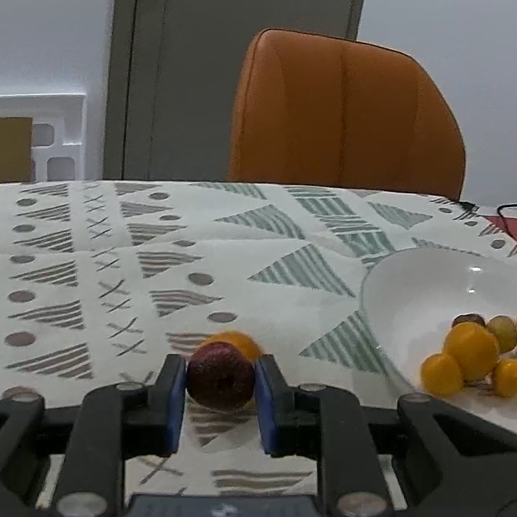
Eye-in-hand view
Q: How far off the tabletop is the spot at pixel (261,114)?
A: 0.034 meters.
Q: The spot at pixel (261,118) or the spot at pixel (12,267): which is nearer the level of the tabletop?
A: The spot at pixel (12,267).
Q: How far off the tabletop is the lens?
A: 0.183 meters.
